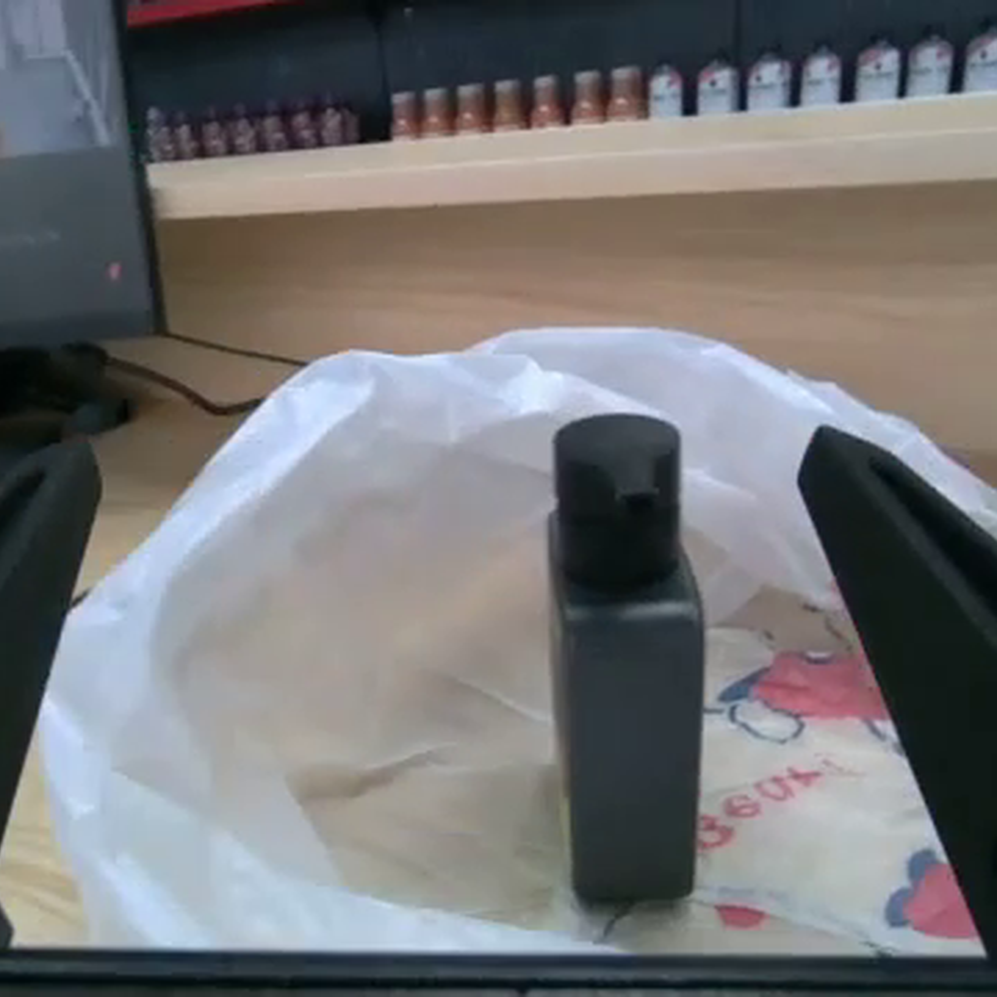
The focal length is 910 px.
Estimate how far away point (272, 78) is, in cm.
214.0
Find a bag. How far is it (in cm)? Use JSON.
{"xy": [311, 666], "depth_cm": 31.1}
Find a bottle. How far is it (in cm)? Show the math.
Position in the image: (627, 679)
Endpoints: (552, 663), (704, 659)
Size in pixels = √((704 − 552)² + (663 − 659)²) = 152 px
Real size ≈ 3.7 cm
Depth = focal length × real size / size in pixels = 910 × 3.7 / 152 = 22.2 cm
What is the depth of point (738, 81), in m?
1.68
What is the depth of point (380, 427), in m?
0.29
